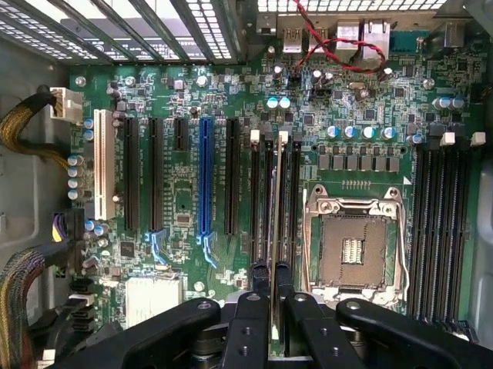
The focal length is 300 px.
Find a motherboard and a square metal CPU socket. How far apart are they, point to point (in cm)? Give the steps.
Motherboard: at (211, 171), depth ≈ 23.8 cm
Square metal CPU socket: at (355, 240), depth ≈ 23.5 cm
Offset across the image ≈ 12.4 cm
Depth offset = 23.8 - 23.5 = 0.3 cm
Distance = √(offset across the image² + depth offset²) = √(12.4² + 0.3²) = 12.4 cm
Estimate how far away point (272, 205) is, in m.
0.235
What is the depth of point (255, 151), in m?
0.232
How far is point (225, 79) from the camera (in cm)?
23.6
